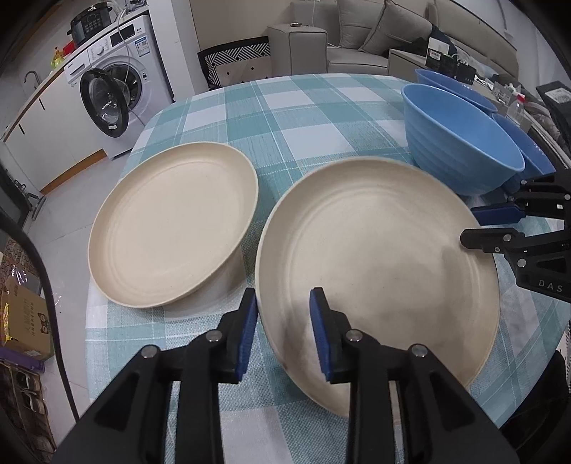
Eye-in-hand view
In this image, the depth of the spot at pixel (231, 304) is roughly 16 centimeters.
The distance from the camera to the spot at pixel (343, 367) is 7 centimeters.
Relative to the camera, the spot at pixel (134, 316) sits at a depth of 15 centimeters.
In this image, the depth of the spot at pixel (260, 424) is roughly 11 centimeters.
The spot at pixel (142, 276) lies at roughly 17 centimeters from the camera.
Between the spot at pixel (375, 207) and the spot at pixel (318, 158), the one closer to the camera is the spot at pixel (375, 207).
